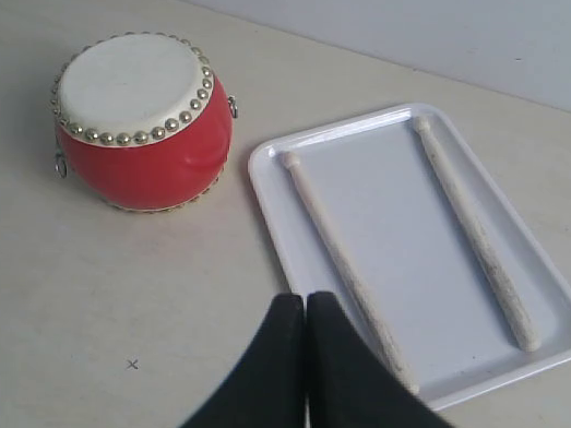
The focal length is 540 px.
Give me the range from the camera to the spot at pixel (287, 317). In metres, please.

Approximately 0.104 m.

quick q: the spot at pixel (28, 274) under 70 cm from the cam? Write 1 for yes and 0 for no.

1

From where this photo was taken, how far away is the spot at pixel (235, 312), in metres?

Approximately 0.413 m.

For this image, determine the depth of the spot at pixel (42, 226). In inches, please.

Approximately 18.2 in.

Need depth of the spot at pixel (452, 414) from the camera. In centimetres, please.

Approximately 36.7 cm.

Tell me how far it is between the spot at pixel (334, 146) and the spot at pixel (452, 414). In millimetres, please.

Approximately 244 mm.

